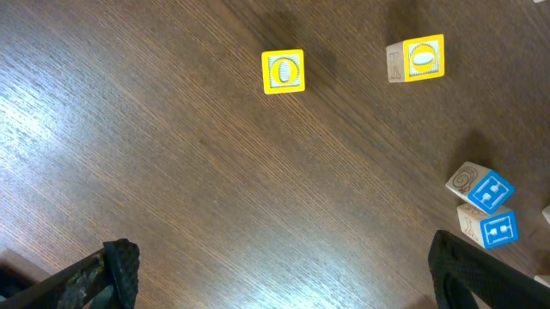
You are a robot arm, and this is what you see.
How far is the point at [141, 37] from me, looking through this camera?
about 228 mm

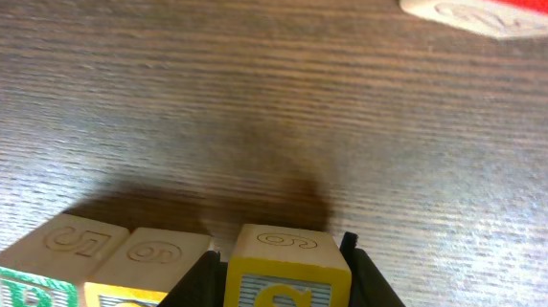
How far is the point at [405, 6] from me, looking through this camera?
about 85 mm

